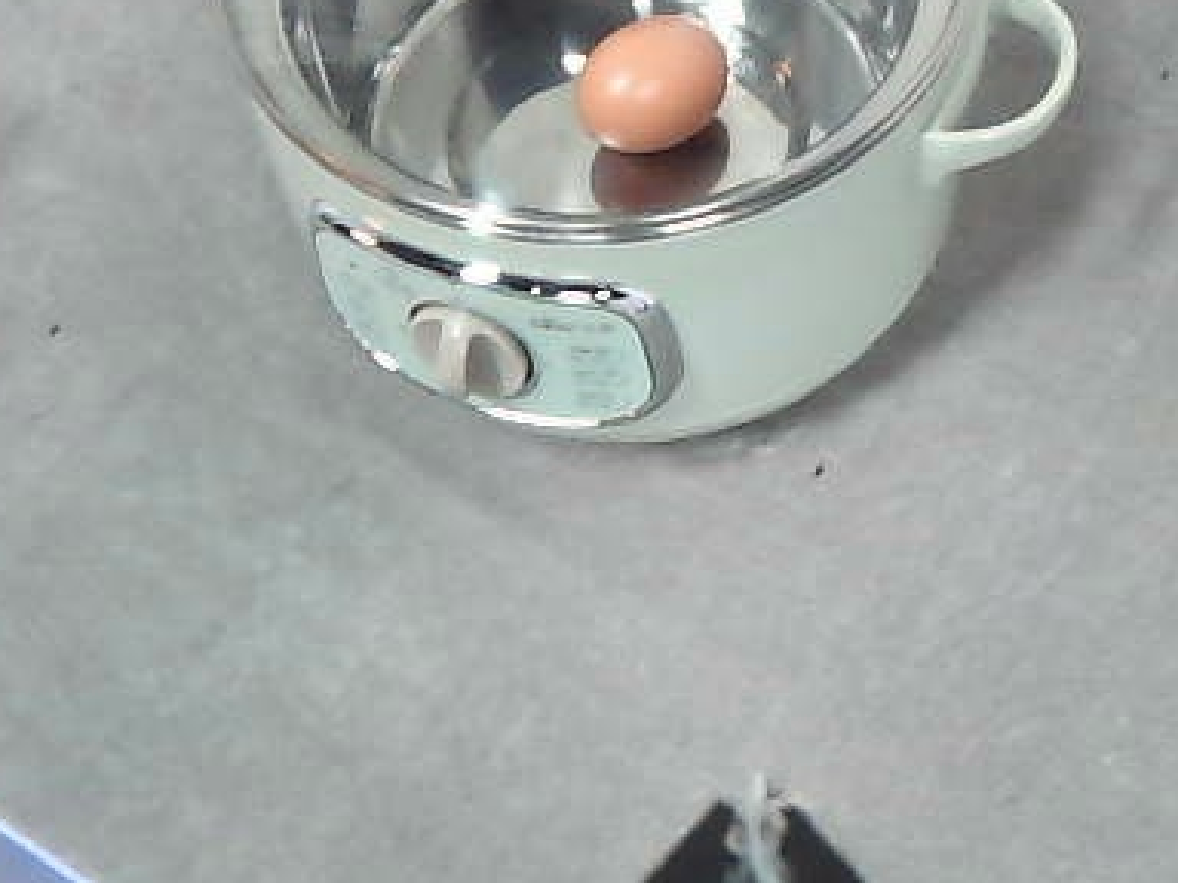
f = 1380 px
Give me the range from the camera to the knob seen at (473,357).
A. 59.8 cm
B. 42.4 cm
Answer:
B.
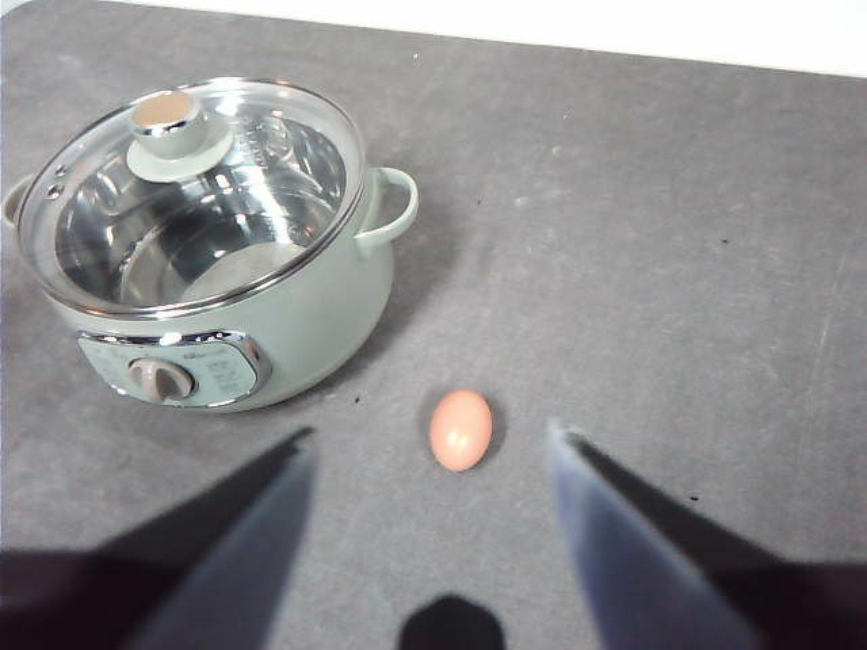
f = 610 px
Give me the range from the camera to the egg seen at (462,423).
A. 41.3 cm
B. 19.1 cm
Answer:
A.
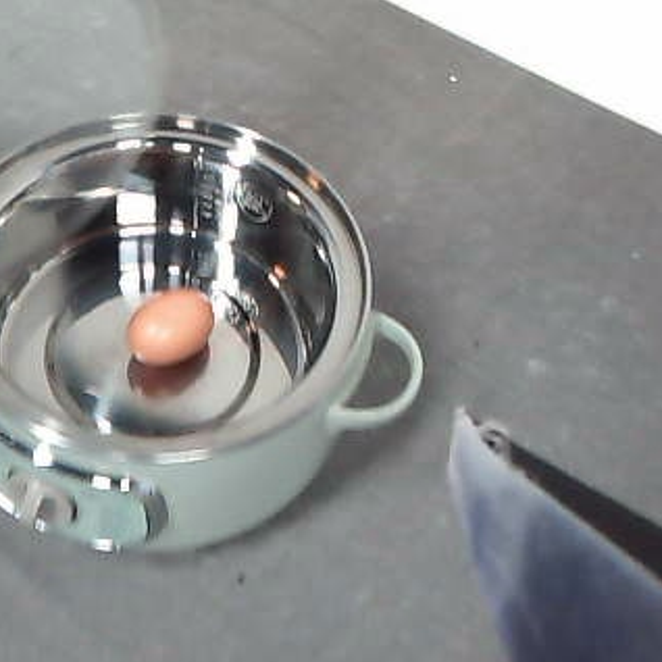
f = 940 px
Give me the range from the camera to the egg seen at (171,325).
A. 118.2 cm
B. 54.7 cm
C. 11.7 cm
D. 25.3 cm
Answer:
B.
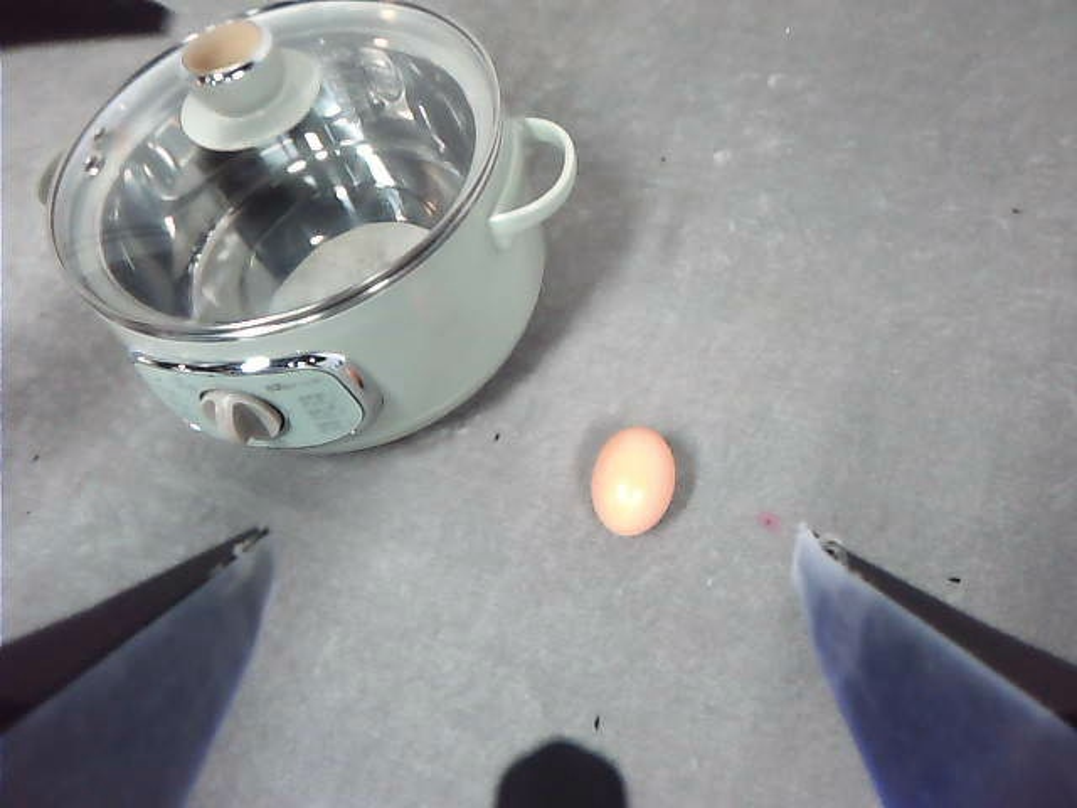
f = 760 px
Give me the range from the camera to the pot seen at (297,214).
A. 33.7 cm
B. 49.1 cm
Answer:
B.
